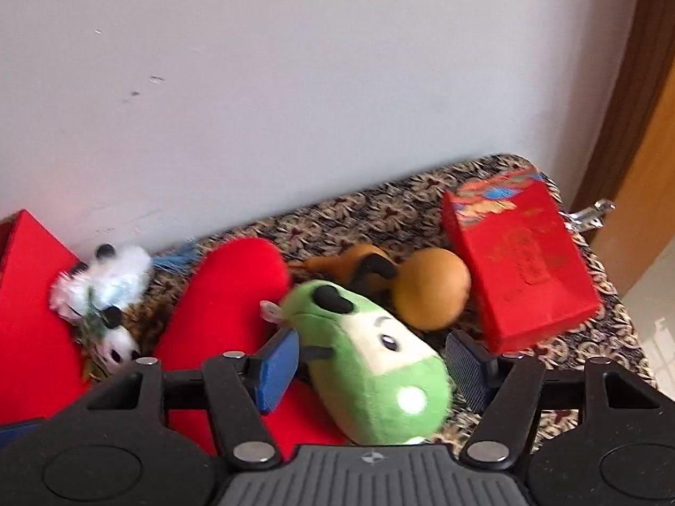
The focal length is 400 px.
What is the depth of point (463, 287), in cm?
28.2
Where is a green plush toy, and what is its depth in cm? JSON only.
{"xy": [381, 382], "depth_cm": 20.7}
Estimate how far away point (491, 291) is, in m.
0.272
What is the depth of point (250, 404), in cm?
7.1
